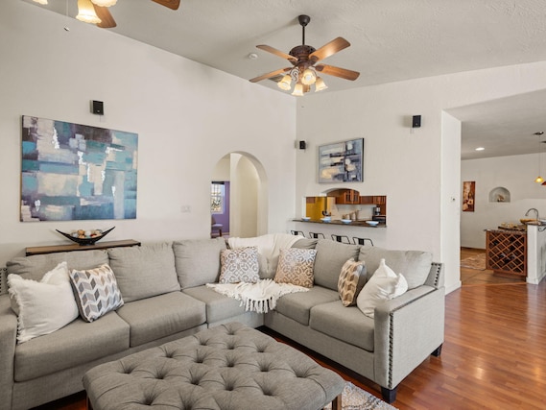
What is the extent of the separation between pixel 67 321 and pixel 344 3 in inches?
133

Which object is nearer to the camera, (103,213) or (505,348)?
(505,348)

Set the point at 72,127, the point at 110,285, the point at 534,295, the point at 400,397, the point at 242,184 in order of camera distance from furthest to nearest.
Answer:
the point at 242,184 > the point at 534,295 > the point at 72,127 > the point at 110,285 > the point at 400,397

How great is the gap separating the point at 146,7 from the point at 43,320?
293cm

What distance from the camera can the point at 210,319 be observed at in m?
2.60

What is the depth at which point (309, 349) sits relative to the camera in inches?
100

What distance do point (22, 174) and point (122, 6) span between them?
1.99 metres

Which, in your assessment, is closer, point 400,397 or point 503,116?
point 400,397

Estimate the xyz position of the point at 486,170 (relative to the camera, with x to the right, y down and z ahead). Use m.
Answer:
(6.09, -0.99, 8.48)

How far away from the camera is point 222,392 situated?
1.40m

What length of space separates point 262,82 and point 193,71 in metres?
1.18

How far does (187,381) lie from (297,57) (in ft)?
9.26

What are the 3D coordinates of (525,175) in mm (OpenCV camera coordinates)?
(6677, -786, 7804)

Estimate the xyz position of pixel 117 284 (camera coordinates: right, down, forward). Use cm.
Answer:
(-129, 66, 259)

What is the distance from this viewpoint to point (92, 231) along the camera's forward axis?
3.48m

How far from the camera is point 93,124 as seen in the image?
366cm

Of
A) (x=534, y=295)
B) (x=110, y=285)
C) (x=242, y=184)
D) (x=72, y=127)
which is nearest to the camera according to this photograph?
(x=110, y=285)

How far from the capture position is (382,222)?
496cm

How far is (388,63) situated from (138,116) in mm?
3296

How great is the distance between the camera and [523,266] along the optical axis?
5071mm

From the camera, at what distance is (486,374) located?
7.36ft

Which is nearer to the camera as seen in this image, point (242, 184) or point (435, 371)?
point (435, 371)

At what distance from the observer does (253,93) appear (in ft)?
16.9
